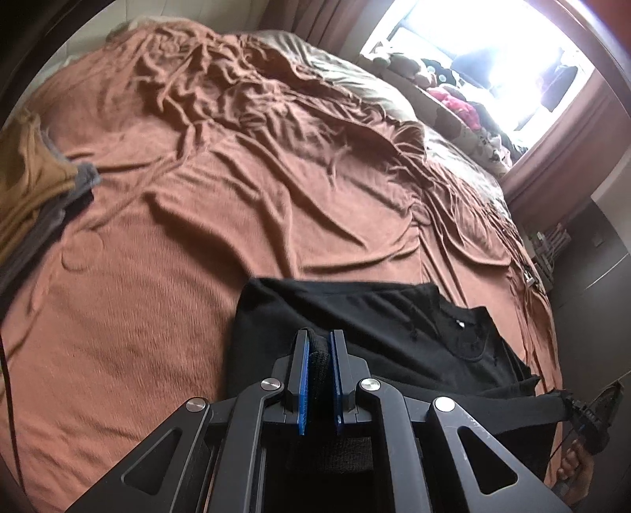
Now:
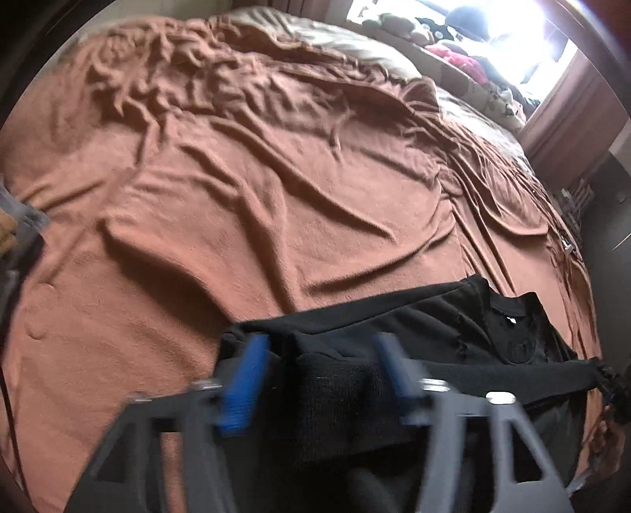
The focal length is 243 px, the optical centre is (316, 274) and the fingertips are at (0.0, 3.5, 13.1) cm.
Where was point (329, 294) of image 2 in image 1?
[317, 274]
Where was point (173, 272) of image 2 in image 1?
[210, 240]
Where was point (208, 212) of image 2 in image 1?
[235, 205]
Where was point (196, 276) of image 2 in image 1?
[229, 244]
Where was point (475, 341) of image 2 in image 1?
[424, 329]
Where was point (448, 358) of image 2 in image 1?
[401, 335]
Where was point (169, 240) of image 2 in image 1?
[206, 218]
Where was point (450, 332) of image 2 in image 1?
[404, 318]
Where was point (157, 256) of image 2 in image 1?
[197, 227]
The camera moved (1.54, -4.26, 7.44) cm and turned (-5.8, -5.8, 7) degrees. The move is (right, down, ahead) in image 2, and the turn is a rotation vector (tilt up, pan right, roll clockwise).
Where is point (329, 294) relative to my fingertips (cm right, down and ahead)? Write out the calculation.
Same point in image 1: (317, 274)
Lens distortion: small
With the camera's turn undone = (317, 274) rotated by (5.8, 5.8, -7) degrees = (340, 248)
Parallax in y = 248 - 294 = -46 px
Pixels from centre = 248 - 274 = -26 px
Depth = (focal length · move down - pixels from centre · move ahead) / parallax = (243 · (-4.26) - (-26) · 7.44) / (-46) = (-1035.18 - (-193.44)) / (-46) = -841.74 / (-46) = 18.3 cm
Right of the camera = (x - centre x) · depth / focal length = (329 - 316) · 18.3 / 243 = 1.0 cm
Down from the camera = (y - centre y) · depth / focal length = (294 - 274) · 18.3 / 243 = 1.5 cm
From the fingertips = (right, down, depth) - fingertips = (1.0, 1.5, 18.3) - (0.0, 3.5, 13.1) = (1.0, -2.0, 5.2) cm
Between the fingers? no
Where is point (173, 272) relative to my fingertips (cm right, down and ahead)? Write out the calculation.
Same point in image 1: (210, 240)
Lens distortion: too large to triangulate
Estimated depth ≈ 14.5 cm
Right of the camera ≈ -9.8 cm
Down from the camera ≈ -0.2 cm
From the fingertips = (right, down, depth) - fingertips = (-9.8, -0.2, 14.5) - (0.0, 3.5, 13.1) = (-9.8, -3.7, 1.4) cm
Between the fingers? no
